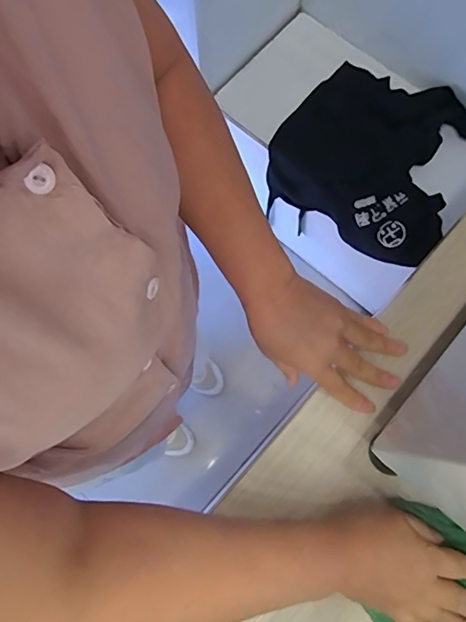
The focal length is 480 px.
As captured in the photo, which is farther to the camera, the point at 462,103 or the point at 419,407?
the point at 462,103

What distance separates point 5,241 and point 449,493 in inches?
15.40

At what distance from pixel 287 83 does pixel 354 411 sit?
87.2 centimetres

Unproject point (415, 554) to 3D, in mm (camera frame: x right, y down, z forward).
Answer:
(143, 190, 373)

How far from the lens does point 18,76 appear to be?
0.193 m

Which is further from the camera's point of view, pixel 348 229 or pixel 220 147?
pixel 348 229

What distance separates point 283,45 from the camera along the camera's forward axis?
3.540ft

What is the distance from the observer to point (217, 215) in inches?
15.50

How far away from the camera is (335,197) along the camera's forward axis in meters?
0.993

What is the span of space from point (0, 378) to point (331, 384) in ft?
1.010

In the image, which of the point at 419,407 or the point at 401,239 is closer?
the point at 419,407

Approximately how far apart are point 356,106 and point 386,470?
857 millimetres

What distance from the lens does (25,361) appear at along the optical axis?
207 mm

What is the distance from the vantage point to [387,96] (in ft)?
3.355

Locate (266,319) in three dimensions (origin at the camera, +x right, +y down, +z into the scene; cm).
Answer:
(2.9, 0.7, 41.0)

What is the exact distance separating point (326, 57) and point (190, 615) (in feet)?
3.628

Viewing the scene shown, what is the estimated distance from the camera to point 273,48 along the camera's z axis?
3.541ft

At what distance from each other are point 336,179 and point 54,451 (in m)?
0.838

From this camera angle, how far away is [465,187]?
971 millimetres

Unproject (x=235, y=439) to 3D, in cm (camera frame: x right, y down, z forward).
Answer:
(0.5, 35.8, 131.8)

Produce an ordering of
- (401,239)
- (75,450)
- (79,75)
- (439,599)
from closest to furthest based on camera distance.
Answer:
(79,75)
(75,450)
(439,599)
(401,239)

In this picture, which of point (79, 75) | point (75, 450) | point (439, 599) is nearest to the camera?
point (79, 75)

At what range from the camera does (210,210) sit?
1.291ft
